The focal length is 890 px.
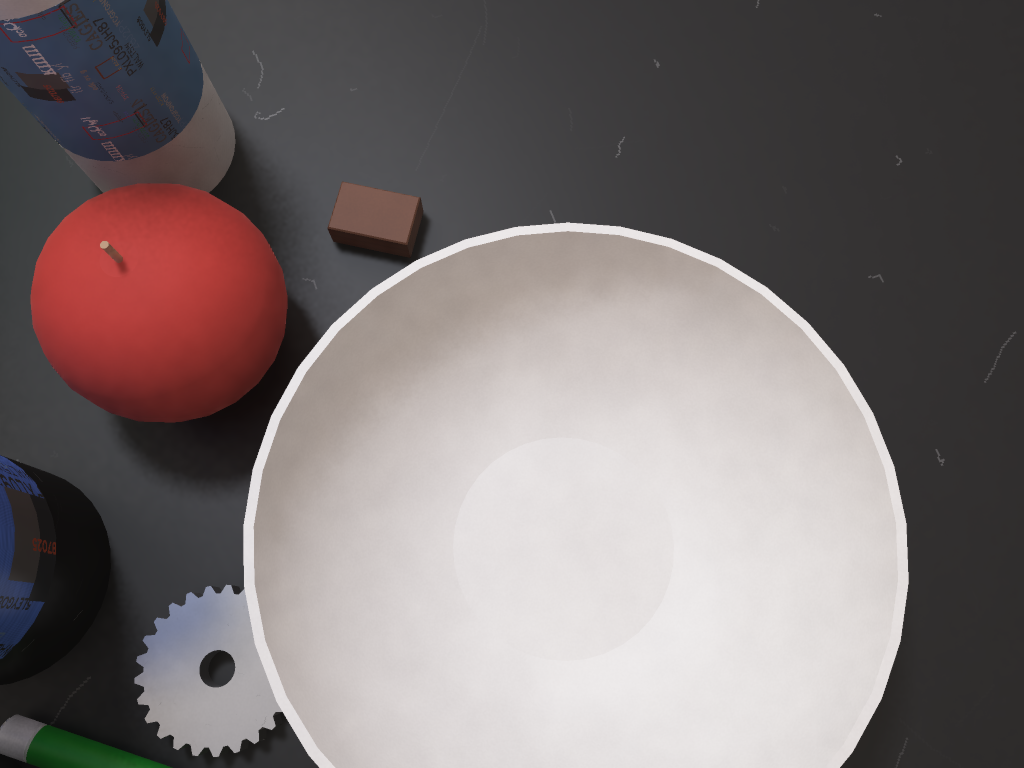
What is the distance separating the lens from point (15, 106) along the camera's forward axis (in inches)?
14.54

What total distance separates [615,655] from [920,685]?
0.348 feet

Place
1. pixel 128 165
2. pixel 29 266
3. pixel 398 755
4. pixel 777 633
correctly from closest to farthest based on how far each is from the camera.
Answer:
1. pixel 398 755
2. pixel 777 633
3. pixel 128 165
4. pixel 29 266

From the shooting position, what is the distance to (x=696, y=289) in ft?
0.967

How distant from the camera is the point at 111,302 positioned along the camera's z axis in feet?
0.876

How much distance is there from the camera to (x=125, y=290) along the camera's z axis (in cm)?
26.7

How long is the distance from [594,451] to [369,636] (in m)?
0.102

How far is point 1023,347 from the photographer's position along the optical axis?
34.1 centimetres

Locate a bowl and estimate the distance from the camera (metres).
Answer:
(574, 519), 0.319 metres

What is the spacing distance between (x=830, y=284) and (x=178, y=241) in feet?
0.784

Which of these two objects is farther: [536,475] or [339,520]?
[536,475]

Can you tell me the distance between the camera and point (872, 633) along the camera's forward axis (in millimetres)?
259

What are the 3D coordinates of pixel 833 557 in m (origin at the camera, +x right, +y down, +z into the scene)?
(0.102, 0.055, 0.283)

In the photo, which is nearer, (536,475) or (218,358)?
(218,358)

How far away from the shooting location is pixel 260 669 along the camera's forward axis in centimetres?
29.9

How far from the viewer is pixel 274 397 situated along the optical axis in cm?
33.5

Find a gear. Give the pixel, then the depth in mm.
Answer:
[189,680], 298 mm

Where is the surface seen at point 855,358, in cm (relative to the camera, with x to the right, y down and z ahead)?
(13.1, -1.0, 34.0)

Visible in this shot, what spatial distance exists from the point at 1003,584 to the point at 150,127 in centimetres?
34.0
